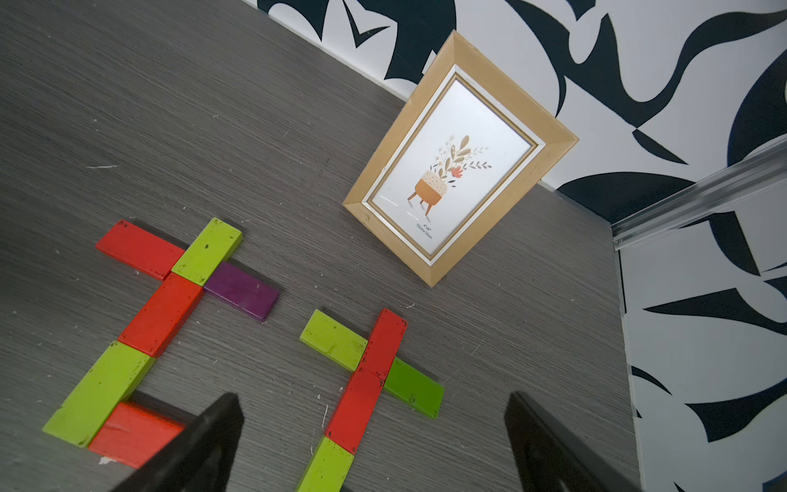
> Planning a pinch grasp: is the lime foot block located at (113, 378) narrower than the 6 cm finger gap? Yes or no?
yes
